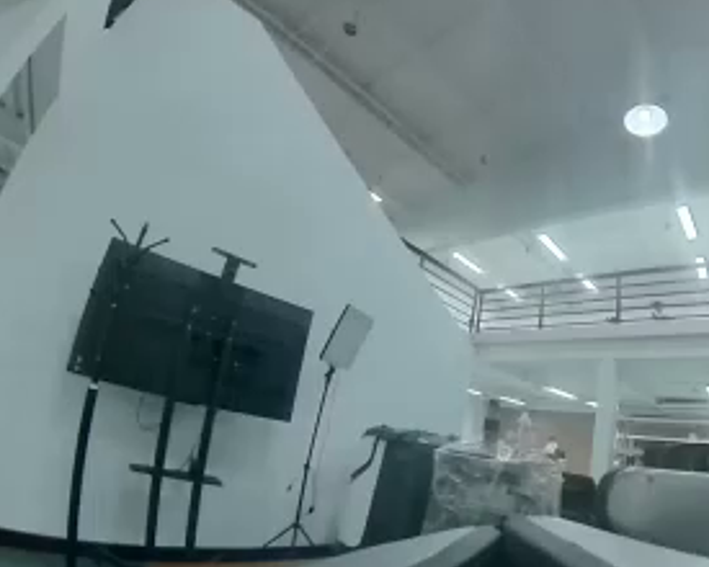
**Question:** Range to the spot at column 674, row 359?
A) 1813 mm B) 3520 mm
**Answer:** B

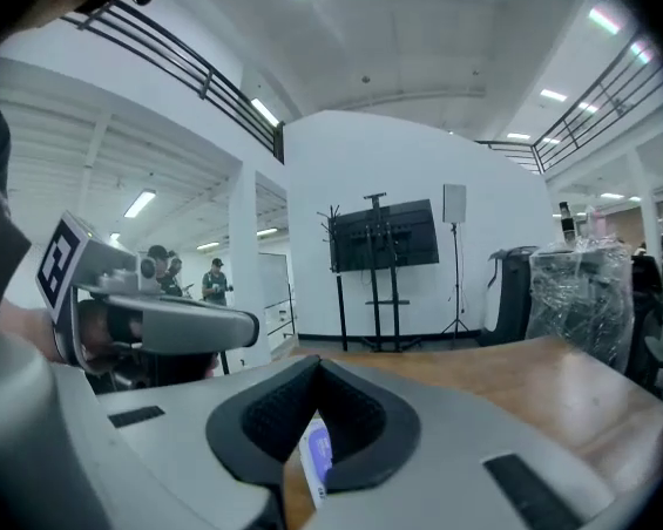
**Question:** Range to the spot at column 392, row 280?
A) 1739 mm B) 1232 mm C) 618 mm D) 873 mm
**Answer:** A

